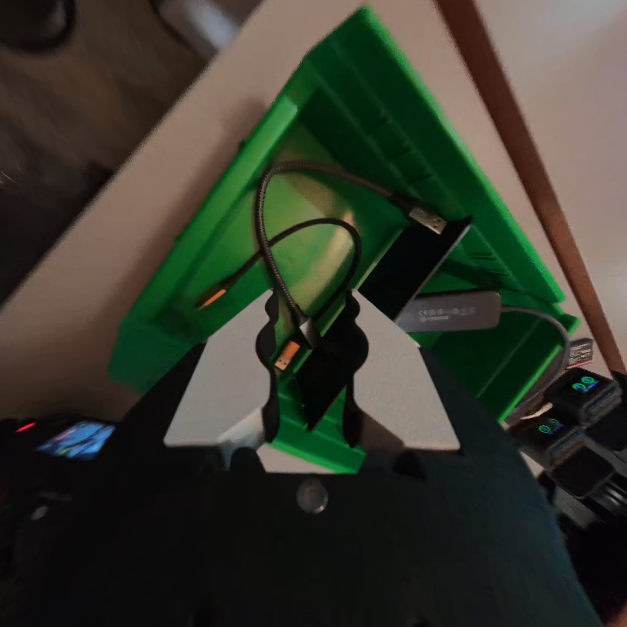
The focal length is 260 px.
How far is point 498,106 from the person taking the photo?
264mm

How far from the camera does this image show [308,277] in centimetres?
24.9

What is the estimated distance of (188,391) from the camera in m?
0.075

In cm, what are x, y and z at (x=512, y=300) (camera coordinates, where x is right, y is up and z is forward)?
(19.0, 1.2, 25.1)

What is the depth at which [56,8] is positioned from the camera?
0.609m

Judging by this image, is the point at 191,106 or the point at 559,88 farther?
the point at 559,88

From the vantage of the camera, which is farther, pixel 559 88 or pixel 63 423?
pixel 559 88

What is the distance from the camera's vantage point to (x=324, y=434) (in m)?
0.212

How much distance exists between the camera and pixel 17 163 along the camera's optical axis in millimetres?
680

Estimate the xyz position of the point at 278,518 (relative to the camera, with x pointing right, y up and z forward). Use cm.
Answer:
(-0.6, -3.6, 4.7)

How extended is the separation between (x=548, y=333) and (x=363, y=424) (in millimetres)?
260

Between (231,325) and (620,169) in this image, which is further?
(620,169)

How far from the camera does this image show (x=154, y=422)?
0.067m

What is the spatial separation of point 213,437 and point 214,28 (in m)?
0.757

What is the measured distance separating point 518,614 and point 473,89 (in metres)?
0.354

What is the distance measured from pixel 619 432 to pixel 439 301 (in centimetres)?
39.6

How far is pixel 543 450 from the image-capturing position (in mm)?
382
